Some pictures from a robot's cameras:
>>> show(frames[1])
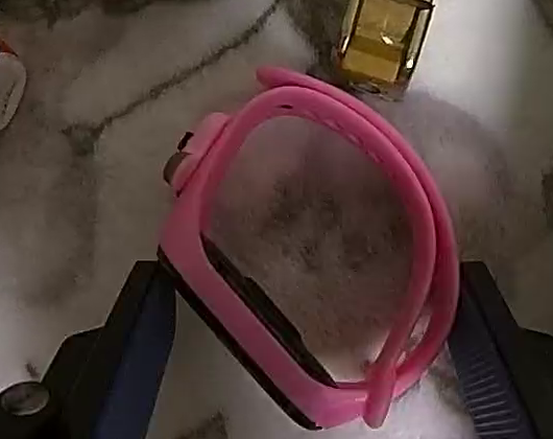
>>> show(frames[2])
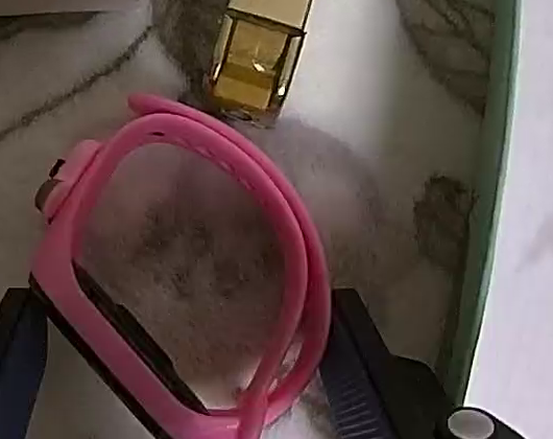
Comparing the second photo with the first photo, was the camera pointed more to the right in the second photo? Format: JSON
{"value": "yes"}
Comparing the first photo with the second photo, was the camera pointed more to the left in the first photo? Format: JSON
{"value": "yes"}
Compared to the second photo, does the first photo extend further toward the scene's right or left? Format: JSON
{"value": "left"}
